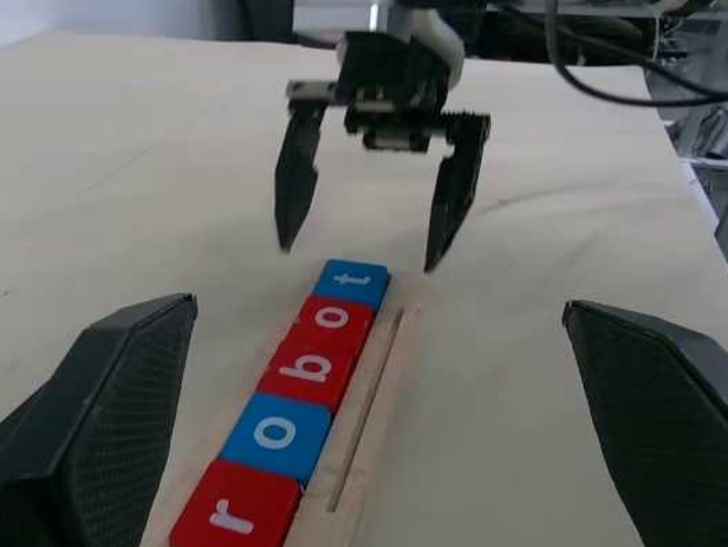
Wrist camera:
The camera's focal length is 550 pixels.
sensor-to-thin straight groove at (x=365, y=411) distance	21 centimetres.
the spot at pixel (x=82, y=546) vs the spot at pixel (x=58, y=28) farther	The spot at pixel (x=58, y=28).
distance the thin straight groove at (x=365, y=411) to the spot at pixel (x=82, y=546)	15 centimetres.
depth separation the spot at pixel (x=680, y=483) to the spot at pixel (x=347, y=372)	14 centimetres.
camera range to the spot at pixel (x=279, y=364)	21 centimetres.
